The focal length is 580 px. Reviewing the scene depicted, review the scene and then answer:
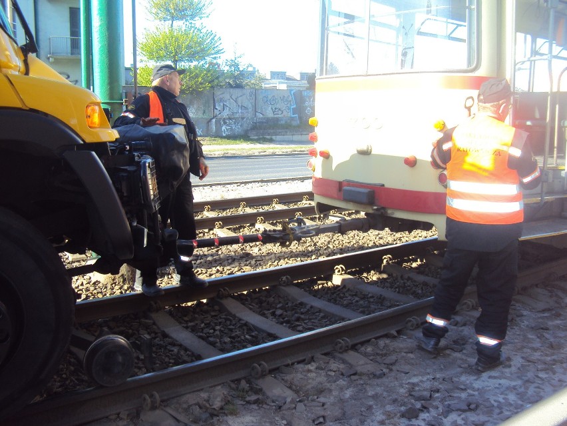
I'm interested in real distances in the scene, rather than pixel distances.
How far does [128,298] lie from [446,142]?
2.83 metres

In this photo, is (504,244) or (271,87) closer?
(504,244)

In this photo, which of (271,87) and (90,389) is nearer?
(90,389)

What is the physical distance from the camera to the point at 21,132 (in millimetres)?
2662

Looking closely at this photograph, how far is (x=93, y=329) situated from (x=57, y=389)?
921mm

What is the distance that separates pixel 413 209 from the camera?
6047 millimetres

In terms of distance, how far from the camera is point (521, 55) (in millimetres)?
6520

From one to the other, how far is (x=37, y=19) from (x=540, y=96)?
2806 centimetres

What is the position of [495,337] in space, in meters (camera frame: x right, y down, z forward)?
(1.48, 0.87, 4.04)

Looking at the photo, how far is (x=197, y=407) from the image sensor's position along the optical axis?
343 centimetres

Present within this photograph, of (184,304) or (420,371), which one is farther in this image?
(184,304)

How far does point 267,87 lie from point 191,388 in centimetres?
4729

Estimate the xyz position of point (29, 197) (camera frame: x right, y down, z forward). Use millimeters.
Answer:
(-1385, -87, 3146)

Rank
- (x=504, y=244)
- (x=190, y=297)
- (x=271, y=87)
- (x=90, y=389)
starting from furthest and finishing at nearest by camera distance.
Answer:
(x=271, y=87), (x=190, y=297), (x=504, y=244), (x=90, y=389)

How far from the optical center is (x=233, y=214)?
28.7ft

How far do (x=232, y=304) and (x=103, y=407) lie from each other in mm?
1858

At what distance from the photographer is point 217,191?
11.5 m

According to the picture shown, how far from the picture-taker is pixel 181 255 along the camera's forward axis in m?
4.50

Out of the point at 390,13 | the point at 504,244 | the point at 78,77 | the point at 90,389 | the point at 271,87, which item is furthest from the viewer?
the point at 271,87

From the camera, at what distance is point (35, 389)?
2854 mm

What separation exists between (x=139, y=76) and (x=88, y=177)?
116ft

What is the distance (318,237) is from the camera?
7891 millimetres

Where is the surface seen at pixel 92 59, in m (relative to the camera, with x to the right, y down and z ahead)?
(-2.06, -1.65, 6.22)
